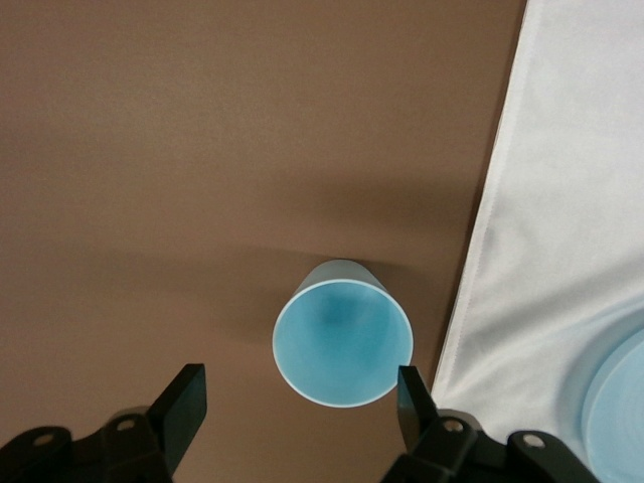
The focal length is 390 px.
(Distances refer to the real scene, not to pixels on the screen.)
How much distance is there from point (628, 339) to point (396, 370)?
0.669ft

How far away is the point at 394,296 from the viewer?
295mm

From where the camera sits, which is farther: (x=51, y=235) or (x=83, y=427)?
(x=83, y=427)

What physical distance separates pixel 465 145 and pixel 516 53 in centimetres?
6.6

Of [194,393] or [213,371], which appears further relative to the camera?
[213,371]

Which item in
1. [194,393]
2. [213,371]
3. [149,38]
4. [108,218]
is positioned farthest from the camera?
[213,371]

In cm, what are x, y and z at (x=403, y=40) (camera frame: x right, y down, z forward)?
(5.1, -13.5, 25.6)

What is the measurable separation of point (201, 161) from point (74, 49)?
109 millimetres

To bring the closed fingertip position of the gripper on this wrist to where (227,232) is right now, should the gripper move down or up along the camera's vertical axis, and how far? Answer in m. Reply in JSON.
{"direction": "up", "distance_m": 0.072}

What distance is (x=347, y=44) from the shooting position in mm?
257

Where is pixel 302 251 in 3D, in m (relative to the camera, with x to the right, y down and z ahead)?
(-0.017, 0.004, 0.288)

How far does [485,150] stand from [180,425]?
24.9cm

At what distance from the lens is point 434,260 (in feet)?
0.948

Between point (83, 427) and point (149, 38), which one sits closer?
point (149, 38)

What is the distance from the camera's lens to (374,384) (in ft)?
0.774

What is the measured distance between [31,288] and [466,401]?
351 millimetres

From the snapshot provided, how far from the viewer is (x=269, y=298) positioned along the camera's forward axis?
0.296 meters

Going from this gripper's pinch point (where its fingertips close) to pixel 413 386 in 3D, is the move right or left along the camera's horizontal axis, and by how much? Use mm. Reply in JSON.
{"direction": "right", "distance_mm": 40}

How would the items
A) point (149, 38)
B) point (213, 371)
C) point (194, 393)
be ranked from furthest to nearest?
point (213, 371)
point (149, 38)
point (194, 393)

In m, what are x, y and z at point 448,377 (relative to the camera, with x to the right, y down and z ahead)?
(0.098, 0.105, 0.309)

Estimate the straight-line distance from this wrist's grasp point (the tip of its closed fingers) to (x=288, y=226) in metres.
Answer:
0.143

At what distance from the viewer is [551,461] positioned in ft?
0.303

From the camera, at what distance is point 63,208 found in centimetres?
28.2

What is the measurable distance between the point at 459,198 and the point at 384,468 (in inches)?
9.15

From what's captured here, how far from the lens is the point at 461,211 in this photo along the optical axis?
0.281 meters

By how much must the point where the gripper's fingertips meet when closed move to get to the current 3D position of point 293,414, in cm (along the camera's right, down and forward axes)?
(-1.6, 7.5, 15.3)

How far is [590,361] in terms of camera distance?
0.304 meters
